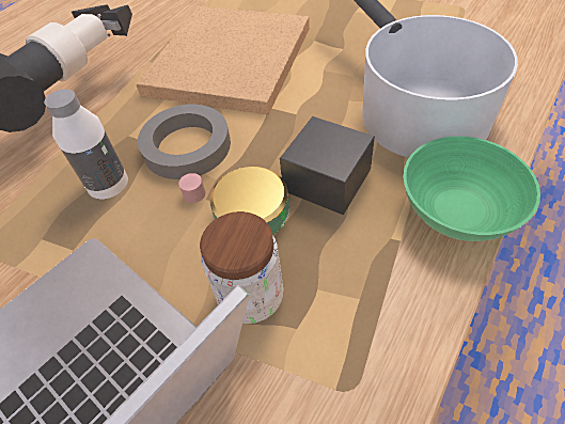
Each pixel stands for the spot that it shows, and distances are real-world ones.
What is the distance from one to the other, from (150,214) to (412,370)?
0.32 metres

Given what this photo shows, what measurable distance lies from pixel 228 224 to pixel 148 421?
0.17 meters

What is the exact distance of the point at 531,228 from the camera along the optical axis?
1196 millimetres

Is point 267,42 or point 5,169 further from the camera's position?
point 267,42

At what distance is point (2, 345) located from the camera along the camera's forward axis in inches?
16.65

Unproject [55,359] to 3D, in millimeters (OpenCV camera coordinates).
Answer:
(-203, 132, 410)

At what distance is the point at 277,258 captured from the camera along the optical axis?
384 mm

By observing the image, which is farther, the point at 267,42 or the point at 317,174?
the point at 267,42

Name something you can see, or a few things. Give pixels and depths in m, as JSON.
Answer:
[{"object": "box", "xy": [327, 163], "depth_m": 0.472}, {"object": "jar", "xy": [244, 262], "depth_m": 0.358}, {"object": "bowl", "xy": [470, 188], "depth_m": 0.505}]

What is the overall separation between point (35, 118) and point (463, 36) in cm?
54.6

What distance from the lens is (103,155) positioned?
49.7 cm

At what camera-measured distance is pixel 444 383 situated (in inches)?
15.18

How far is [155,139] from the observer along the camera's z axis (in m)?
0.58

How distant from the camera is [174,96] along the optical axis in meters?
0.64

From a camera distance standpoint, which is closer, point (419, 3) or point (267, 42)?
point (267, 42)

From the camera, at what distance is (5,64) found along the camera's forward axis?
20.65 inches

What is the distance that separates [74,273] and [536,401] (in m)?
0.94

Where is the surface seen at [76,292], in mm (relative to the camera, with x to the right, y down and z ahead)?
(-204, 79, 451)
